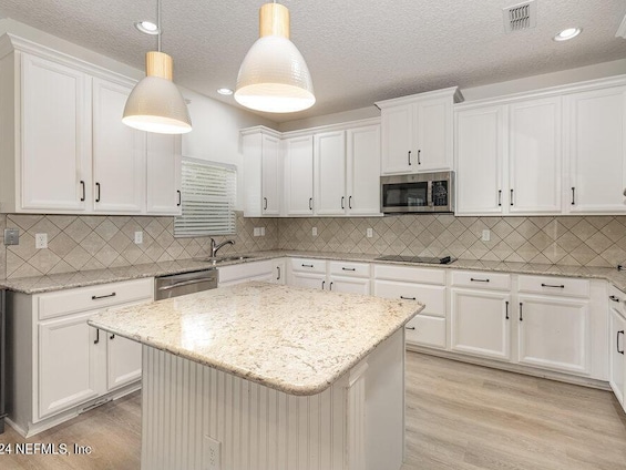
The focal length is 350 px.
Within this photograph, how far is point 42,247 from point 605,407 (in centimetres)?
433

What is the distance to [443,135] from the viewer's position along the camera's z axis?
349cm

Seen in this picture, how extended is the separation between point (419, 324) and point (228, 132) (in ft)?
10.2

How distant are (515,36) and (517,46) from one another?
0.61 feet

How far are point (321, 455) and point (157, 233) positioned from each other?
2938mm

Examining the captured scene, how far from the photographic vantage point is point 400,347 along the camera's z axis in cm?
179

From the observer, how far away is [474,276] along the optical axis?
125 inches

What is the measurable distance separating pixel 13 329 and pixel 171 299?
132 centimetres

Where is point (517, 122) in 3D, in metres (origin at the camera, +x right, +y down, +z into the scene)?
(1.89, -1.04, 3.18)

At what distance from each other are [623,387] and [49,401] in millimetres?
3765

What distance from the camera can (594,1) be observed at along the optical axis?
2.22 metres

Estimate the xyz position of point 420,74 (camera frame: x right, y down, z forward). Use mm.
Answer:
(1041, -1547, 3365)

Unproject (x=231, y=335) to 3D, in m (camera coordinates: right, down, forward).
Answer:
(-0.30, 0.37, 1.32)

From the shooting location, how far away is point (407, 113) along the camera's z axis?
12.0ft

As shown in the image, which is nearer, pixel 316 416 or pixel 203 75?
pixel 316 416

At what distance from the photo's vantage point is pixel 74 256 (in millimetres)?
2933

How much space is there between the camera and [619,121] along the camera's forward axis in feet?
9.12

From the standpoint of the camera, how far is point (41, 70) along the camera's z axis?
2469 mm

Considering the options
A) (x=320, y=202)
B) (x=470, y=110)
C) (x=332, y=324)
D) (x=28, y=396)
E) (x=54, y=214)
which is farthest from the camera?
(x=320, y=202)

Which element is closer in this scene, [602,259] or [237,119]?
[602,259]

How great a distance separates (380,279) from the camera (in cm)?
367

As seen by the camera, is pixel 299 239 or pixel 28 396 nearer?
pixel 28 396

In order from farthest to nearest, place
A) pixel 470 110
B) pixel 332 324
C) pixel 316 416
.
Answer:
1. pixel 470 110
2. pixel 332 324
3. pixel 316 416
